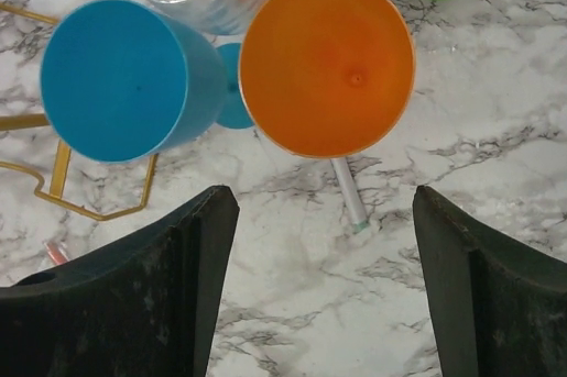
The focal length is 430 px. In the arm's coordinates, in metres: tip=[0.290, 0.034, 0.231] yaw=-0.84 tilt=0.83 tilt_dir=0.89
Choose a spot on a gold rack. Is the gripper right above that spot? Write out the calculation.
Gold rack: pixel (10, 123)
Spot straight below the gripper: (378, 150)
Error right in the picture ≈ -0.246 m
Error up in the picture ≈ 0.028 m
Picture right, in the arm's axes = (cos(yaw), sin(yaw)) = (cos(-0.84), sin(-0.84)) = (0.667, -0.745)
Picture up, in the arm's axes = (-sin(yaw), cos(yaw)) = (0.745, 0.667)
Move = error right × picture right + error up × picture up = -0.246 × (0.667, -0.745) + 0.028 × (0.745, 0.667) = (-0.143, 0.202) m
Goal = tip + move = (0.290, 0.034) + (-0.143, 0.202) = (0.147, 0.236) m
Length of the move = √((-0.143)² + 0.202²) = 0.247 m
Lined up (within 0.02 m)? 0.247 ≥ 0.02, so no
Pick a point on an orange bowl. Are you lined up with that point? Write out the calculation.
Orange bowl: pixel (328, 55)
Spot straight below the gripper: (378, 150)
Error right in the picture ≈ -0.023 m
Error up in the picture ≈ 0.067 m
Picture right, in the arm's axes = (cos(yaw), sin(yaw)) = (cos(-0.84), sin(-0.84)) = (0.667, -0.745)
Picture up, in the arm's axes = (-sin(yaw), cos(yaw)) = (0.745, 0.667)
Move = error right × picture right + error up × picture up = -0.023 × (0.667, -0.745) + 0.067 × (0.745, 0.667) = (0.035, 0.062) m
Goal = tip + move = (0.290, 0.034) + (0.035, 0.062) = (0.325, 0.096) m
Length of the move = √(0.035² + 0.062²) = 0.071 m
Lined up (within 0.02 m)? 0.071 ≥ 0.02, so no
